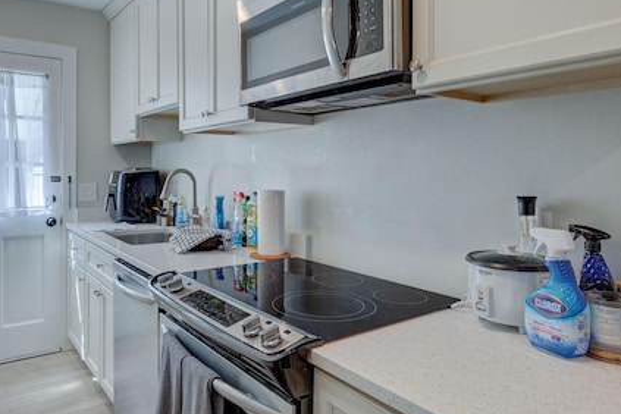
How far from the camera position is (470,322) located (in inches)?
46.7

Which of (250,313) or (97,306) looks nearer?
(250,313)

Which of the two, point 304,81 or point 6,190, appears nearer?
point 304,81

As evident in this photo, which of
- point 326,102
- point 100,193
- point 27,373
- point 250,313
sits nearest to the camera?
point 250,313

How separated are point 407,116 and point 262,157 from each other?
0.91m

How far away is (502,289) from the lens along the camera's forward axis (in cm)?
109

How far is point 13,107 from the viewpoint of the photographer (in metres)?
2.81

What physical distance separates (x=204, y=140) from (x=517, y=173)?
6.24 ft

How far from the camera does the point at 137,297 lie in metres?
1.73

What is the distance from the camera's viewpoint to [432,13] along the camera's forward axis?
3.38ft

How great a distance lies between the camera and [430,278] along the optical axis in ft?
4.81

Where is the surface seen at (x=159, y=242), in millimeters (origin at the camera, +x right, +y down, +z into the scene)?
(-824, 191, 2382)

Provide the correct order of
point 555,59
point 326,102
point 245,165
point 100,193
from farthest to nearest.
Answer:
1. point 100,193
2. point 245,165
3. point 326,102
4. point 555,59

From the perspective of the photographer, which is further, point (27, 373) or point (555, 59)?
point (27, 373)

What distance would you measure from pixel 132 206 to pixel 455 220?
228 cm

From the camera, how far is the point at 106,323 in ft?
7.26

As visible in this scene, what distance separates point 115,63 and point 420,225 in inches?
104

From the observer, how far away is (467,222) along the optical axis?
1354 millimetres

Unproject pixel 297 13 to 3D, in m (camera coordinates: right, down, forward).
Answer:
(-0.04, -0.60, 1.34)

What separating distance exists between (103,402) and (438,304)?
6.68ft

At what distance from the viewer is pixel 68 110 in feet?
10.00

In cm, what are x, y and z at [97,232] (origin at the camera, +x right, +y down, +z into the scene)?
(-127, 15, 258)

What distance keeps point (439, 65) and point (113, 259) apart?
168 centimetres
